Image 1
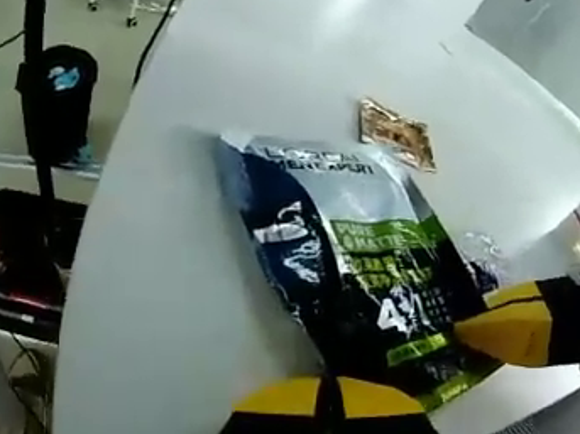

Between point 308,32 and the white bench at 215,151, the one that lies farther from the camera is point 308,32.
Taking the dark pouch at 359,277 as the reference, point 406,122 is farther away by 13 cm.
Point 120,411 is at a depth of 9 cm.
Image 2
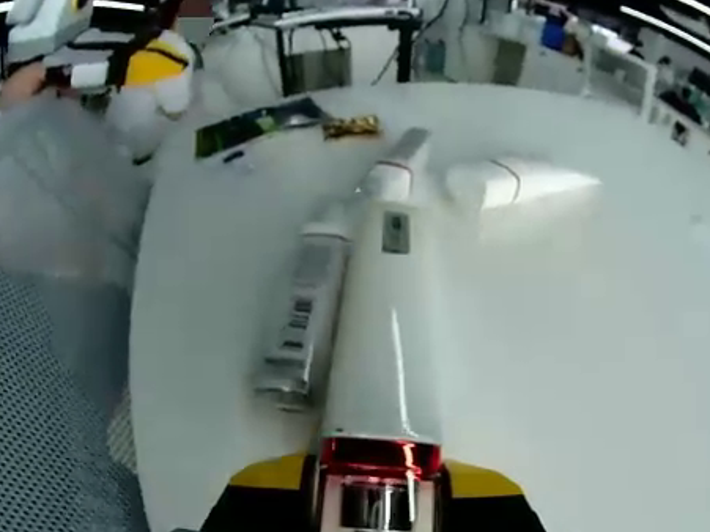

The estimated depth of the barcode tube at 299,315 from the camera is 13 cm.
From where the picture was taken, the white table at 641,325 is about 16 cm away.
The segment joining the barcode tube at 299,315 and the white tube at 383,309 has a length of 4 cm.
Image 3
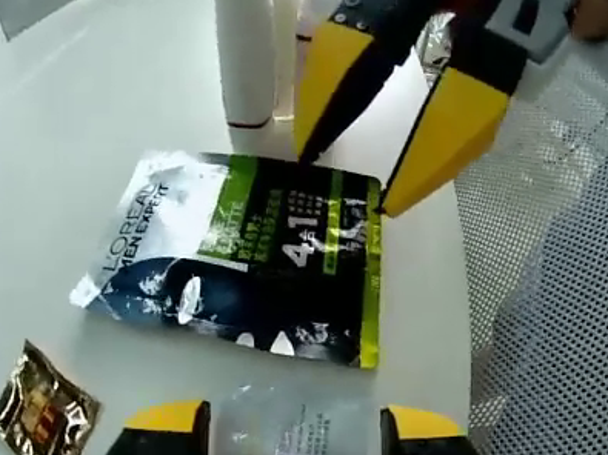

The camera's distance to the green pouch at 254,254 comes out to 16 cm.
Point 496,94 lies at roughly 7 cm from the camera.
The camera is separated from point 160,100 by 26 cm.
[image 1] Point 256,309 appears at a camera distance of 14 cm.
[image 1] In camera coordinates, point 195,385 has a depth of 11 cm.
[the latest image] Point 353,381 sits 14 cm from the camera.
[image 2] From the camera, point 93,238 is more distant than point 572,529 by 13 cm.
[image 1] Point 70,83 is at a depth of 89 cm.
